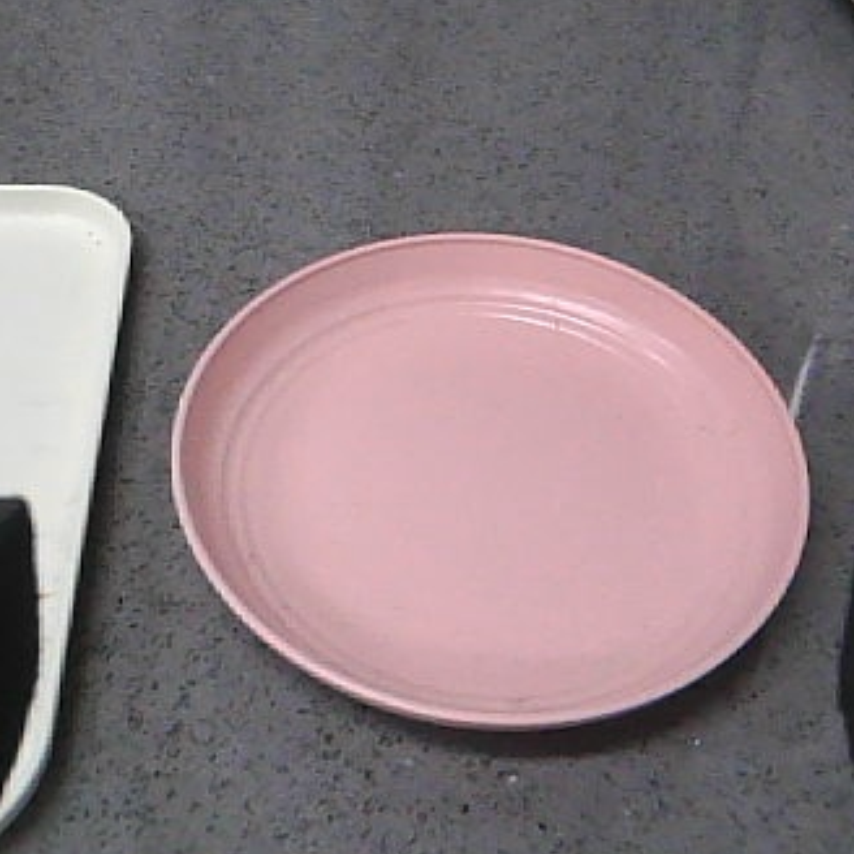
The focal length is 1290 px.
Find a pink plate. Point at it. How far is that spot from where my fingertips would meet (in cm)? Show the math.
Where the fingertips would meet: at (457, 600), depth ≈ 12.0 cm
Pink plate: at (488, 477), depth ≈ 42.3 cm
Ahead = object depth - fingertip depth = 42.3 - 12.0 = 30.3 cm
Right of the fingertips ≈ 1.0 cm
Down from the fingertips ≈ 3.5 cm
Distance = sqrt(ahead^2 + right^2 + down^2) = sqrt(30.3^2 + 1.0^2 + 3.5^2) = 30.5 cm
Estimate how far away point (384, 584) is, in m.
0.389
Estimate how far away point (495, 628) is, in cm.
38.0
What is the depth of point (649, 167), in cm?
57.4
